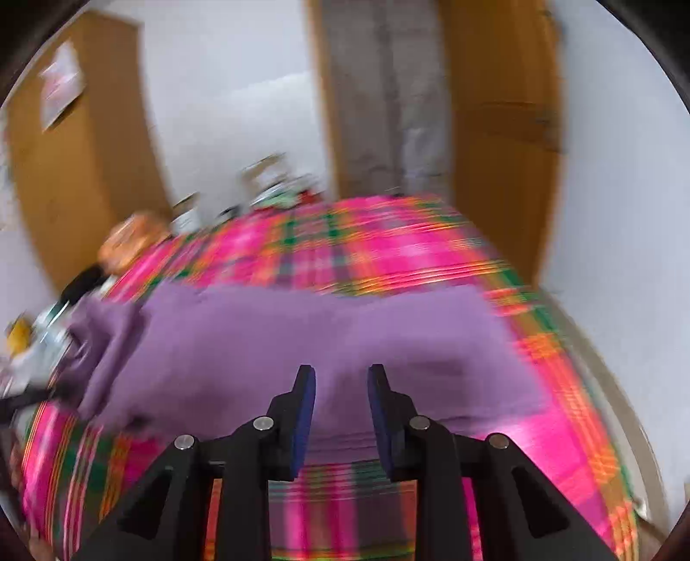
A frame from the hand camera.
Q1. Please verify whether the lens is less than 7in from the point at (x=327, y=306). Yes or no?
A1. no

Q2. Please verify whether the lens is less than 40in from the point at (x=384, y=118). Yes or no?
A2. no

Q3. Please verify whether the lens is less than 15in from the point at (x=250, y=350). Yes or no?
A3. yes

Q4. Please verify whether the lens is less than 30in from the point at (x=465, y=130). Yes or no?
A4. no

